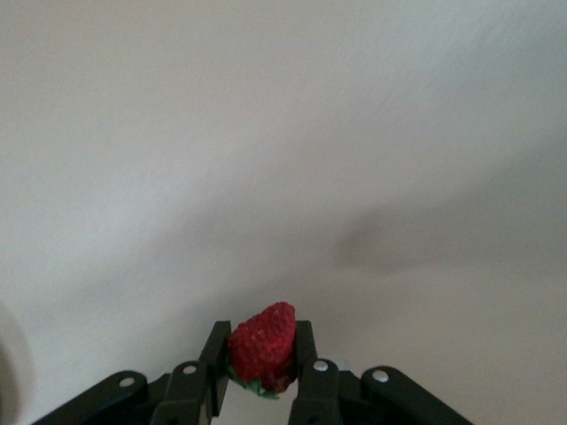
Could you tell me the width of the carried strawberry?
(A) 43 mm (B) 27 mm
(B) 27 mm
